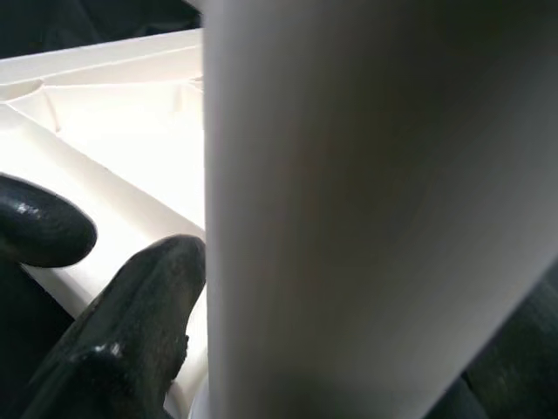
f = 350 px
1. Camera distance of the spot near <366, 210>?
1.9 in.
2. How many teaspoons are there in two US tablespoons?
Six teaspoons
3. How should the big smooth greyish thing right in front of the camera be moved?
Move it slowly and steadily, since it blocks much of the camera's view.
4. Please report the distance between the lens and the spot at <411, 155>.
1.8 in.
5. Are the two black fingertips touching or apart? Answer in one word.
Apart
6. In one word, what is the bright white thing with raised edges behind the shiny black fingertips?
Tray
